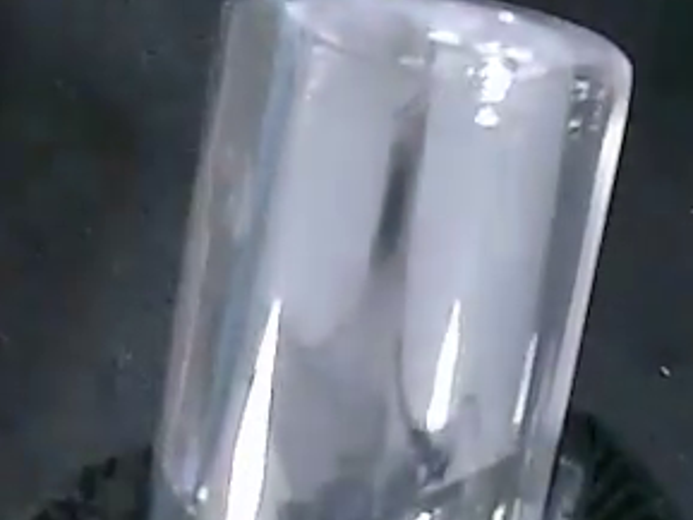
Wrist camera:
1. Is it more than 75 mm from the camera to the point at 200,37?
yes
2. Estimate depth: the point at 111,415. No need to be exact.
197 mm
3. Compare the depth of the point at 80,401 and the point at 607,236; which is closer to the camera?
the point at 607,236
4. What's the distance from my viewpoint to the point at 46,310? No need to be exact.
198 mm
